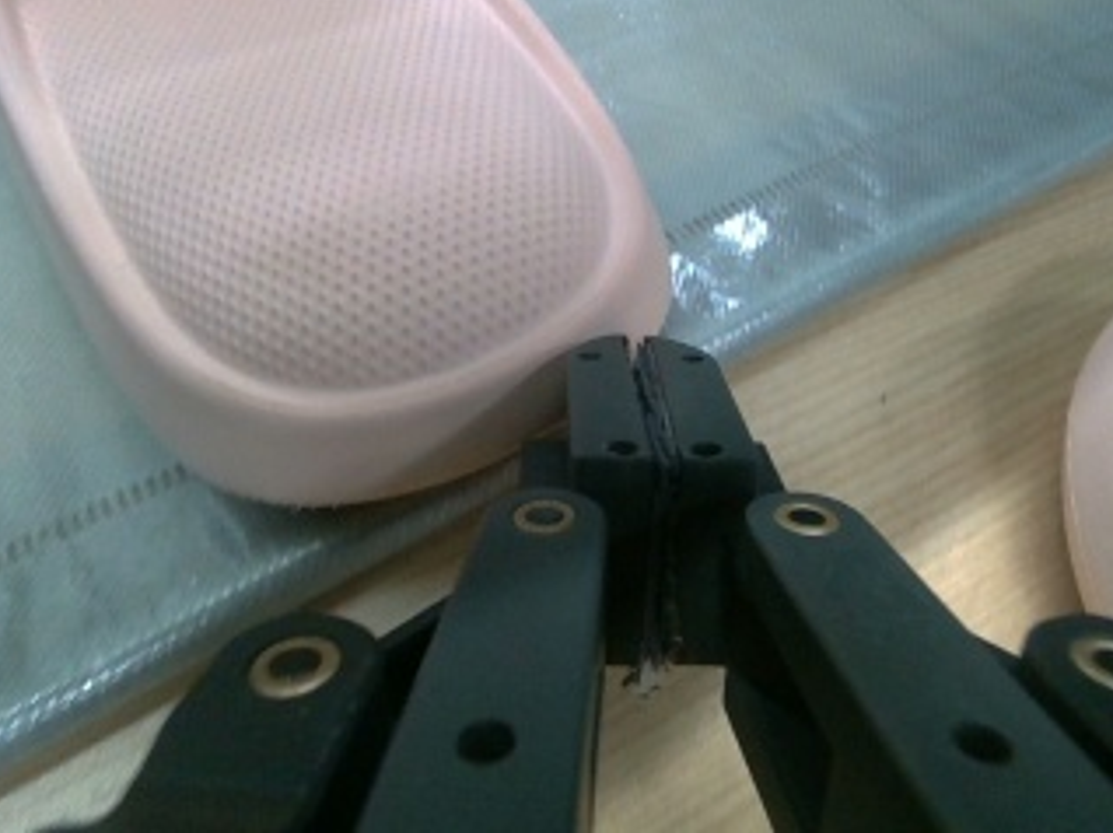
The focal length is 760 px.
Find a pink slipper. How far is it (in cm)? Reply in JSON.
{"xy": [316, 239], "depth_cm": 10.5}
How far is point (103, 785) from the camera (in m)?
0.10
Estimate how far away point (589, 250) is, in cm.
11.2
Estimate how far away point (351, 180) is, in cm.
11.0
